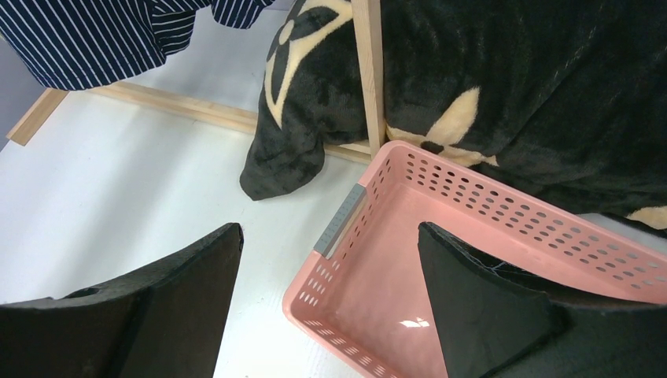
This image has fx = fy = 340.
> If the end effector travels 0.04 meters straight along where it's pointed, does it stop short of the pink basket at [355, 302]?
Yes.
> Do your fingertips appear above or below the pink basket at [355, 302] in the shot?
Above.
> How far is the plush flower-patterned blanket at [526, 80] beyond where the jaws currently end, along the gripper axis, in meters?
0.151 meters.
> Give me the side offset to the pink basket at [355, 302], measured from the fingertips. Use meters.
Right: 0.027 meters.
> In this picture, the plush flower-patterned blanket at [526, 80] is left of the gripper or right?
Right.
